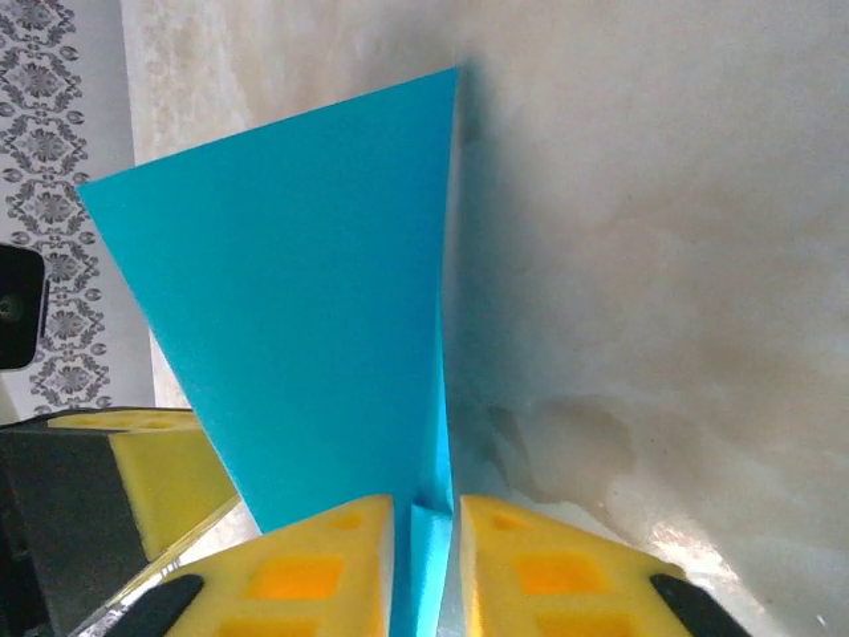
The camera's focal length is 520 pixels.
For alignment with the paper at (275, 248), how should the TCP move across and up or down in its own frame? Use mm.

left by 33 millimetres and up by 38 millimetres

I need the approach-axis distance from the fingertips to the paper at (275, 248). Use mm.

41 millimetres

